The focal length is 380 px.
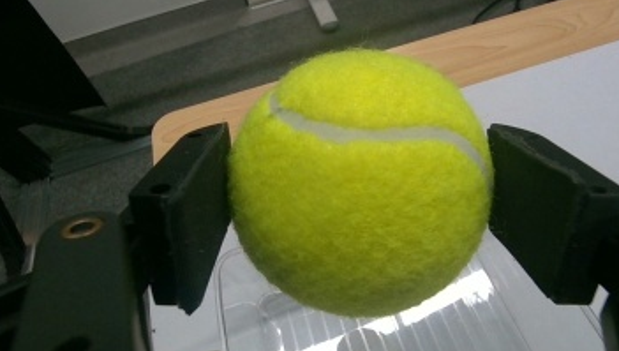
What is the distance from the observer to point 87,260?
6.5 cm

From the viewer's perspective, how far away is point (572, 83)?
32.5cm

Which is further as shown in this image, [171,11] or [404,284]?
[171,11]

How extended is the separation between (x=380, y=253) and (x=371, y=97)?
0.028 metres

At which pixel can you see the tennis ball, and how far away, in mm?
(360,179), 64 mm

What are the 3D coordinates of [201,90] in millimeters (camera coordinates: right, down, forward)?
(-387, -306, 1419)

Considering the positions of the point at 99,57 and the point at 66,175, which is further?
the point at 99,57

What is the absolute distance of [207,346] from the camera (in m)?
0.240

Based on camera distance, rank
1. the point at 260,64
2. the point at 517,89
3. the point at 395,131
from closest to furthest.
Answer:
the point at 395,131 < the point at 517,89 < the point at 260,64

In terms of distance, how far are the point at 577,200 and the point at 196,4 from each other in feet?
6.136

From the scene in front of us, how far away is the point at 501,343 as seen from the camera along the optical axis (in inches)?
8.53

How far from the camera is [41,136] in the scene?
1357mm

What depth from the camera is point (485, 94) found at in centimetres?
33.2

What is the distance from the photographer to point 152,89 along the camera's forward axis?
1.454 meters

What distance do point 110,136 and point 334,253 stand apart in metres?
1.363

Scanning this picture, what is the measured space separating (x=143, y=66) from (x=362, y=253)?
5.476 ft

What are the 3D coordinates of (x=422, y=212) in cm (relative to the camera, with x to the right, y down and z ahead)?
(2.0, 0.7, 6.6)

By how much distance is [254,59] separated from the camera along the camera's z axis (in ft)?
4.881
